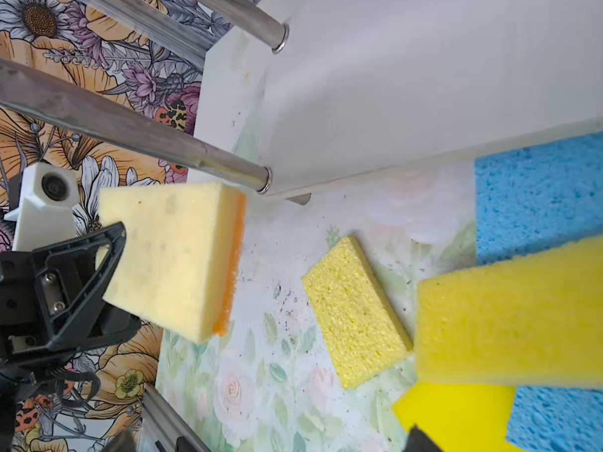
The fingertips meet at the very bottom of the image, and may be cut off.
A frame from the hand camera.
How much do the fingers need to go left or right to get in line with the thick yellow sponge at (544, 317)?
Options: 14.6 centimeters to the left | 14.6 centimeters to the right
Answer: 14.6 centimeters to the right
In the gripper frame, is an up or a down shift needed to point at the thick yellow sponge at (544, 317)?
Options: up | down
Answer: down
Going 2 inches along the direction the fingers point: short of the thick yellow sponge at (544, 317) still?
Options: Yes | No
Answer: Yes
